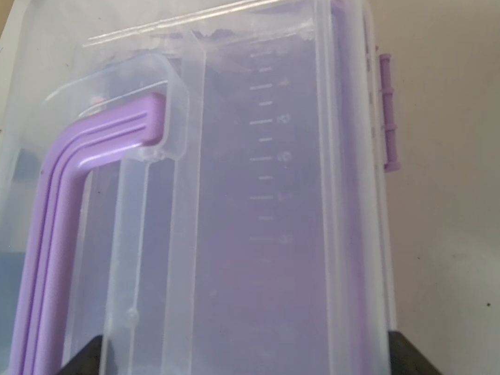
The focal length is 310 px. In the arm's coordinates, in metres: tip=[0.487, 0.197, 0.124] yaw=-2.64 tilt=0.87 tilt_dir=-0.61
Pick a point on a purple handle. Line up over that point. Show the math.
Purple handle: pixel (57, 212)
Spot straight below the gripper: (327, 311)
Error right in the picture ≈ -0.060 m
Error up in the picture ≈ 0.041 m
Picture right, in the arm's axes = (cos(yaw), sin(yaw)) = (cos(-2.64), sin(-2.64)) = (-0.877, -0.481)
Picture up, in the arm's axes = (-sin(yaw), cos(yaw)) = (0.481, -0.877)
Move = error right × picture right + error up × picture up = -0.060 × (-0.877, -0.481) + 0.041 × (0.481, -0.877) = (0.072, -0.007) m
Target = tip + move = (0.487, 0.197) + (0.072, -0.007) = (0.559, 0.190) m
Distance to move = √(0.072² + (-0.007)²) = 0.072 m
Lined up already (within 0.02 m)? 0.072 ≥ 0.02, so no
